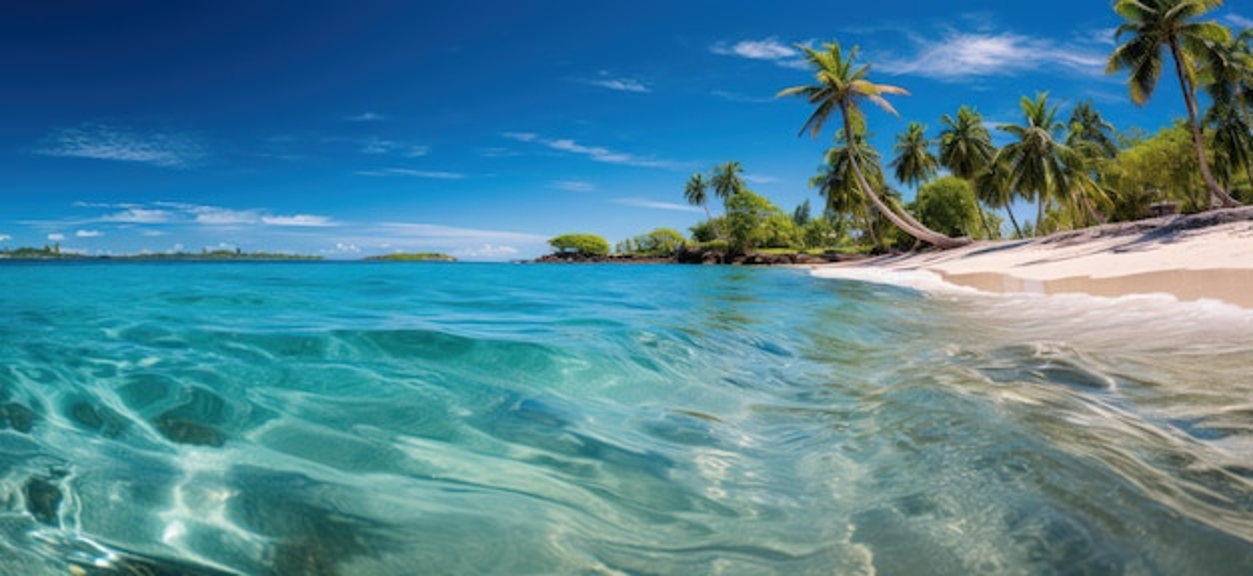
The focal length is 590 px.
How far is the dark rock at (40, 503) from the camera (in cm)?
205.0
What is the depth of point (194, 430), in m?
2.858
